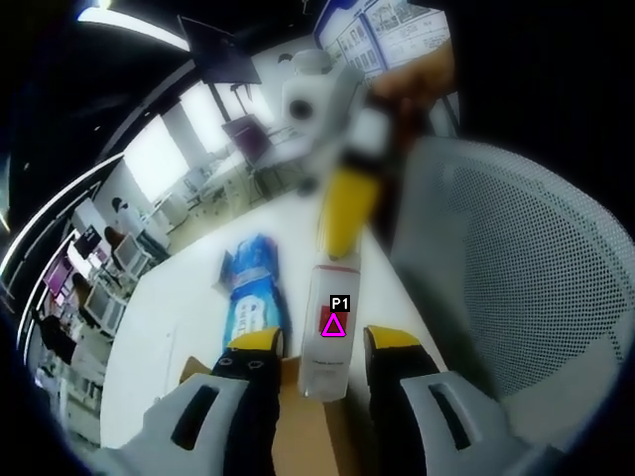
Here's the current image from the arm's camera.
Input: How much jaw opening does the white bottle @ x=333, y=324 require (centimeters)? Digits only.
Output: 2.6
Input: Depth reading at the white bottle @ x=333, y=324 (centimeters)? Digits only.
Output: 10.4
